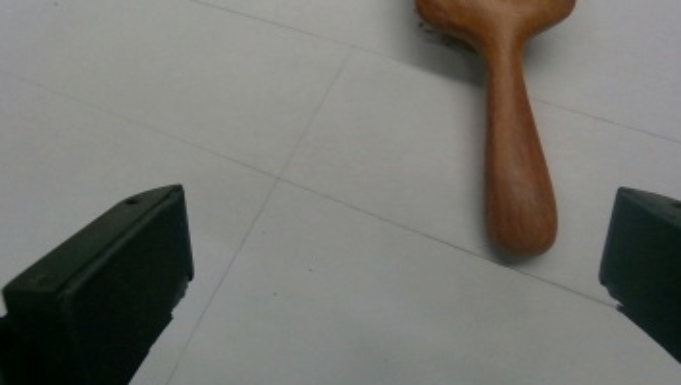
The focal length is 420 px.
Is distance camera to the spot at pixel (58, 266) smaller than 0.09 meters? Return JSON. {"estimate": true}
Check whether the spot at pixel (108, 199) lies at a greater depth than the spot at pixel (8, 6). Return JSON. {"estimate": false}
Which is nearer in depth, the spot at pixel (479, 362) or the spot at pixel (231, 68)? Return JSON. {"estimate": "spot at pixel (479, 362)"}
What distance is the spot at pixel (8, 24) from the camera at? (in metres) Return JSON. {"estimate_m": 0.274}
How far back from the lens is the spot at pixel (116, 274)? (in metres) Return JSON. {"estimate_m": 0.068}
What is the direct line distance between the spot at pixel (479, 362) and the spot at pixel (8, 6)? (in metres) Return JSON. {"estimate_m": 0.356}
